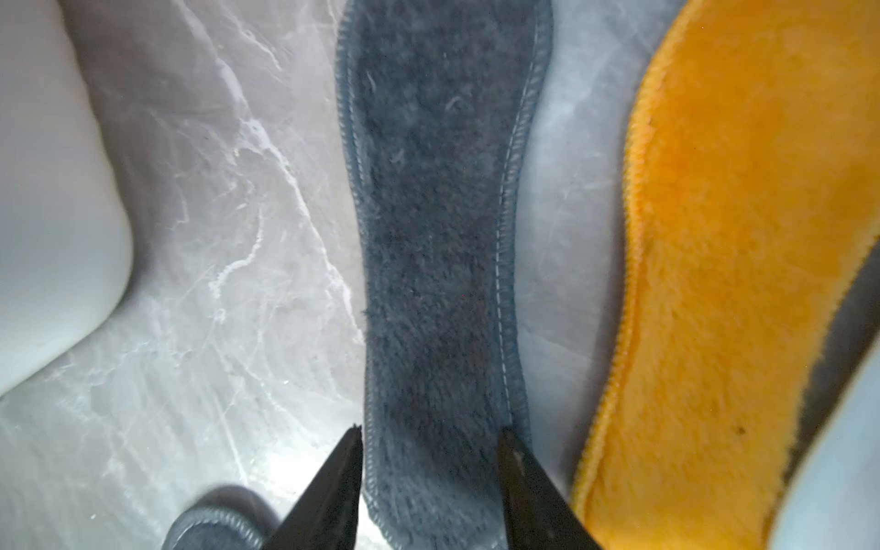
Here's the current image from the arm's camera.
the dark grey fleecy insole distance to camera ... 4.8 inches
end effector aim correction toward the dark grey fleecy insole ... Right by 0.1 inches, up by 4.0 inches
